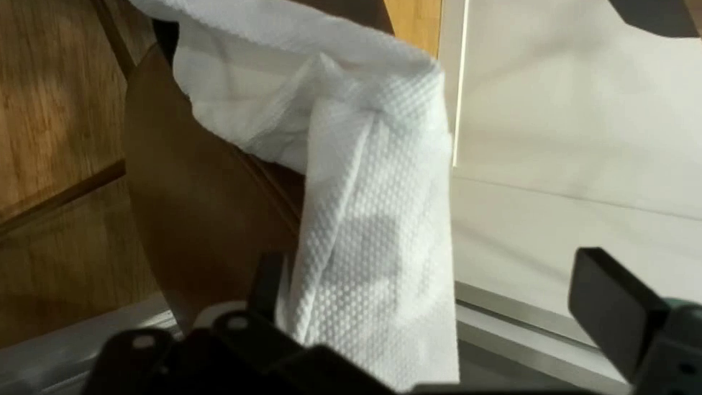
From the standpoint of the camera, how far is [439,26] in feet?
5.31

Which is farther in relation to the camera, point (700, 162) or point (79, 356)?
point (700, 162)

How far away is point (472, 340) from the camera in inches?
32.94

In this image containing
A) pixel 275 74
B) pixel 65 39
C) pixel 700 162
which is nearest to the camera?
pixel 275 74

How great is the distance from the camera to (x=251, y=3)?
21.3 centimetres

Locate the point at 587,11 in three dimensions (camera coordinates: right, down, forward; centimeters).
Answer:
(59.1, -46.8, 136.1)

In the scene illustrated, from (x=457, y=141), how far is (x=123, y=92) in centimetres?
104.6

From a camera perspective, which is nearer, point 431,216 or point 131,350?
point 131,350

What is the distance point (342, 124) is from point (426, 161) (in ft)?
0.10

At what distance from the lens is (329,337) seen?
17.5 cm

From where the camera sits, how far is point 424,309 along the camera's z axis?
194 millimetres

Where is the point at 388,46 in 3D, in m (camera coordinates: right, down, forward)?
(0.013, -0.053, 0.185)

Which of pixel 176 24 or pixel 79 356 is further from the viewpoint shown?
pixel 79 356

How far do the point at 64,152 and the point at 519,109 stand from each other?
3.849ft

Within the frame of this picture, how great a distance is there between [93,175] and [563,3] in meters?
1.21

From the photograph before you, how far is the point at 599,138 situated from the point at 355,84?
4.569 feet

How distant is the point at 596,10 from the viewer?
1348mm

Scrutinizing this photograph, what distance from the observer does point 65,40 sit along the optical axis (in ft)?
2.77

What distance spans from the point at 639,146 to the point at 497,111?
385 mm

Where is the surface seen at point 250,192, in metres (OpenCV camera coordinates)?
(-0.053, -0.003, 0.276)

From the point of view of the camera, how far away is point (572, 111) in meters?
1.43

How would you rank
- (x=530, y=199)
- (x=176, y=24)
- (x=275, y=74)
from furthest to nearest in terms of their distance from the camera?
(x=530, y=199) > (x=176, y=24) > (x=275, y=74)

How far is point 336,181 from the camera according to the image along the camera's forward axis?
17.0 cm
